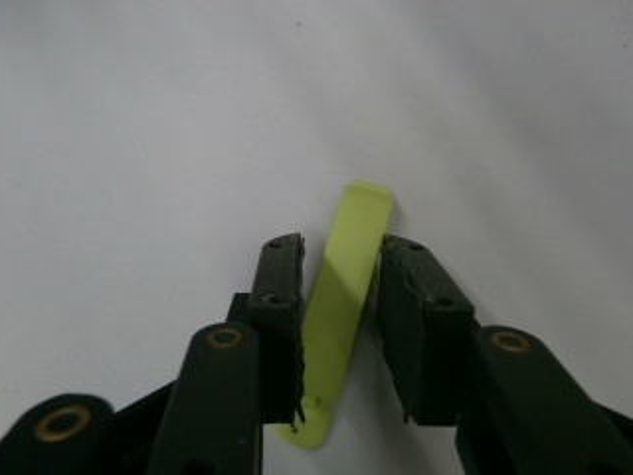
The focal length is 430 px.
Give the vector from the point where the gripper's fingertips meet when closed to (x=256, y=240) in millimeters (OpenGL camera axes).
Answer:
(-21, 6, -7)

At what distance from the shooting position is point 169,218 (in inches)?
4.83

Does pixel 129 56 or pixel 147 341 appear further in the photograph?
pixel 129 56

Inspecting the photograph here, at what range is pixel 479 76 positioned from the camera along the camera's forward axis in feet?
0.424

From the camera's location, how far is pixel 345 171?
12.4cm

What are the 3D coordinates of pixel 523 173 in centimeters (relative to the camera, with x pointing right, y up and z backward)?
(5.7, 1.8, -12.1)

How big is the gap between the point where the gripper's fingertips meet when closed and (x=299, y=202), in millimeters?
21

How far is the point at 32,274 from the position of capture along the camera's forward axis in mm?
120

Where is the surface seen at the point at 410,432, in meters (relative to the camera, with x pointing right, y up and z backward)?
(0.023, -0.047, -0.105)

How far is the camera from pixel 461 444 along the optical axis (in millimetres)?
68

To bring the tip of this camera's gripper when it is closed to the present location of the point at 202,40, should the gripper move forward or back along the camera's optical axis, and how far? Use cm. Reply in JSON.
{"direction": "forward", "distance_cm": 2.5}

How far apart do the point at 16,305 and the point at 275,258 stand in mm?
86

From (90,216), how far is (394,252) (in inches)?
3.59

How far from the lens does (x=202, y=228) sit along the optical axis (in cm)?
12.1

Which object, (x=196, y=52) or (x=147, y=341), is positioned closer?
(x=147, y=341)

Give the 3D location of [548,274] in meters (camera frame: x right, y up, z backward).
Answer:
(0.060, -0.009, -0.114)

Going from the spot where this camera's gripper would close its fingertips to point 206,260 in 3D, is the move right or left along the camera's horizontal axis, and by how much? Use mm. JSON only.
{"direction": "left", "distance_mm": 35}

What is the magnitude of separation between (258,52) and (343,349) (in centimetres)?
9.8

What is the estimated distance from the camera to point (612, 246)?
0.114 metres

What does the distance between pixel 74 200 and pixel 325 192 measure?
7.5 cm

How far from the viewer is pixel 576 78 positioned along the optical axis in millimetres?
127

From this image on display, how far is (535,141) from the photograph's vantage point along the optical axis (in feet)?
0.404

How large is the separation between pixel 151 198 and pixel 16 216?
0.138 ft

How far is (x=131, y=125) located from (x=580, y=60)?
136 mm

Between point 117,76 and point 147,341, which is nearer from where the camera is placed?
point 147,341
